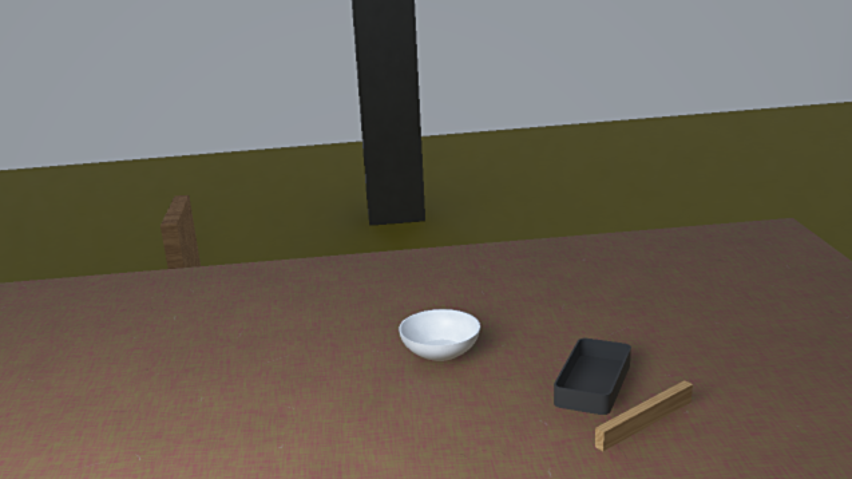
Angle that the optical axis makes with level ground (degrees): 21
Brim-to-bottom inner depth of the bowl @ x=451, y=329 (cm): 2.9
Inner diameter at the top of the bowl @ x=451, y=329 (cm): 8.7
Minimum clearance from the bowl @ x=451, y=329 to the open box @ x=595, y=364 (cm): 10.2
